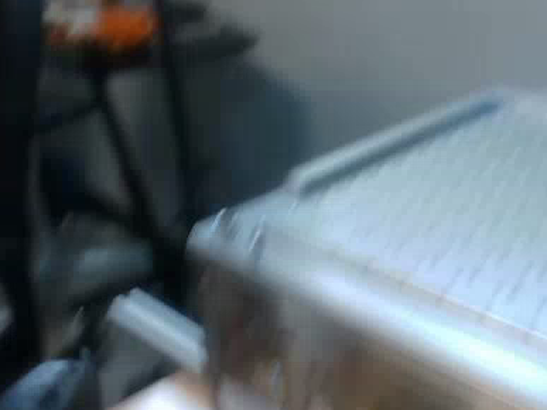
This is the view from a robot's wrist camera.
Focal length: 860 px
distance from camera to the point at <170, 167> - 80 in.
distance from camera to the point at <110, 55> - 58 in.
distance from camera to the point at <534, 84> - 49 in.
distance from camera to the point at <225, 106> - 73 in.
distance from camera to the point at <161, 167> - 82 in.
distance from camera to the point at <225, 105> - 72 in.
